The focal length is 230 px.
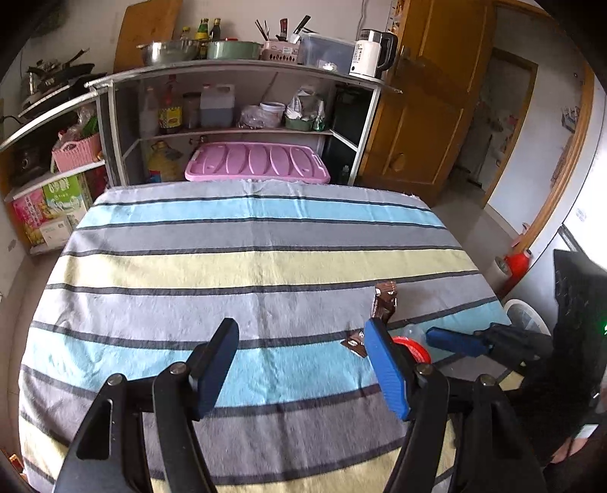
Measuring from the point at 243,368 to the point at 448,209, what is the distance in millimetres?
2050

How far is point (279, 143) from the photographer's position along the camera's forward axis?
107.9cm

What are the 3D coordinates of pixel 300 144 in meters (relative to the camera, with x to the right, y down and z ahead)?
(0.002, -0.621, 1.144)

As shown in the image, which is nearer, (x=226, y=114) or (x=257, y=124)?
(x=226, y=114)

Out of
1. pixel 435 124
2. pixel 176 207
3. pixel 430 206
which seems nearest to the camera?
pixel 176 207

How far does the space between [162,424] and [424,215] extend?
42.9 centimetres

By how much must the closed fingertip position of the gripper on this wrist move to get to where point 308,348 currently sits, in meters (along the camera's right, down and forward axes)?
(0.006, 0.034, 0.042)

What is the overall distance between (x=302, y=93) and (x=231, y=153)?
1.350ft

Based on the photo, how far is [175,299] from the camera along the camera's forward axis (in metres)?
0.179

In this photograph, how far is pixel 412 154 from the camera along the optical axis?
3.748ft

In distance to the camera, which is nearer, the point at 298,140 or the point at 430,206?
the point at 298,140

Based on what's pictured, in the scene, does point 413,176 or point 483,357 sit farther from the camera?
point 413,176

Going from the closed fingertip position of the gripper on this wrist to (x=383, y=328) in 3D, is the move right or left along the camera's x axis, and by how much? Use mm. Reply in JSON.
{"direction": "right", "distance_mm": 40}

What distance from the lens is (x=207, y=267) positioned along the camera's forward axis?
21.0cm

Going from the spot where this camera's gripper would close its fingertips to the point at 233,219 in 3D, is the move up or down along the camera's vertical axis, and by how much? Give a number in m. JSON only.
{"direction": "up", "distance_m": 0.084}

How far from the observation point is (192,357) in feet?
0.266

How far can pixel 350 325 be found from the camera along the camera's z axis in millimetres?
193

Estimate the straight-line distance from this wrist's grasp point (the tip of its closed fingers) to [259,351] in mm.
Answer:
56

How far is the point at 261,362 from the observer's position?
6.23 inches

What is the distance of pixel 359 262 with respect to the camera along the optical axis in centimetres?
25.0

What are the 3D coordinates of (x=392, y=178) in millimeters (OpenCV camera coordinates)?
(544, -481, 1238)

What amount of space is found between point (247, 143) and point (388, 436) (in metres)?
1.131

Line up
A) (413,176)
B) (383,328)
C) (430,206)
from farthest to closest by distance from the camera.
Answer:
(430,206)
(413,176)
(383,328)

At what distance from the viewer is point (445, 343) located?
0.160m

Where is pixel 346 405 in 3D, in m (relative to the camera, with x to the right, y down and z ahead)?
(0.034, 0.105, 0.143)

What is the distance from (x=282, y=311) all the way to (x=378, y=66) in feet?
3.022

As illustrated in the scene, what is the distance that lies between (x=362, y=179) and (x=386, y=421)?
1.225 metres
